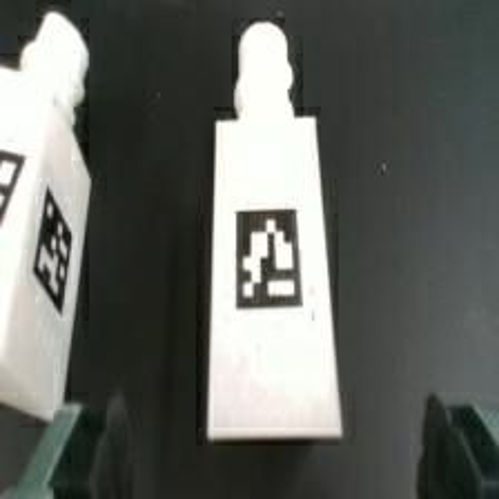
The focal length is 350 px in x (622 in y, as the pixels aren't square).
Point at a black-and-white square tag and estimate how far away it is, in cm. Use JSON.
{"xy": [268, 241], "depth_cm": 10.7}
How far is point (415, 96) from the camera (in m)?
0.169
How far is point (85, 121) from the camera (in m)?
0.170
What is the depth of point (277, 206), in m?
0.111
